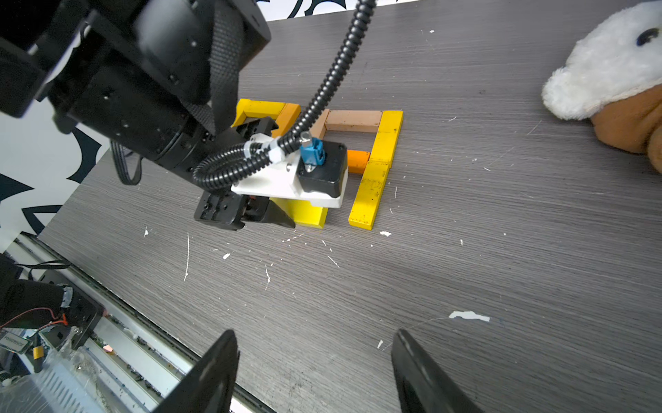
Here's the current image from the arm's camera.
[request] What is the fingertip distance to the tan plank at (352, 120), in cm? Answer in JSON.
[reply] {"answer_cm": 31.7}
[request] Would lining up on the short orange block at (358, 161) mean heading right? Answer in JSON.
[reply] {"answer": true}
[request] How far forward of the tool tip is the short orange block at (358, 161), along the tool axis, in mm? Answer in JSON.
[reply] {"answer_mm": 253}
